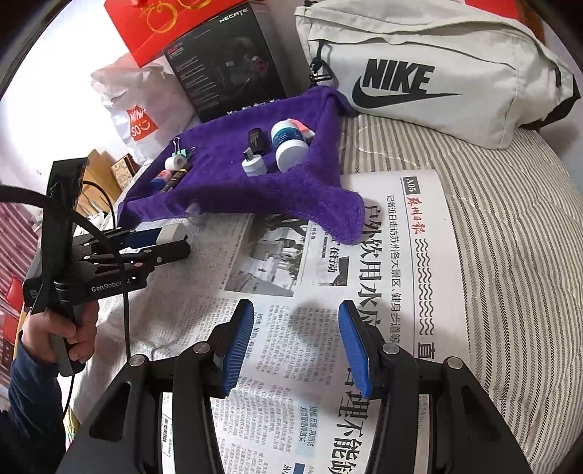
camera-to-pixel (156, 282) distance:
20.2cm
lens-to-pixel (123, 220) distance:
27.4cm
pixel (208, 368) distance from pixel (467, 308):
14.6cm
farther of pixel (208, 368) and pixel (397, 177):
Pixel (397, 177)
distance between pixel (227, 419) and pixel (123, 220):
32.1cm
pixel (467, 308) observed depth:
10.8cm
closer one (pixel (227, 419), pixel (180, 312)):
Pixel (227, 419)
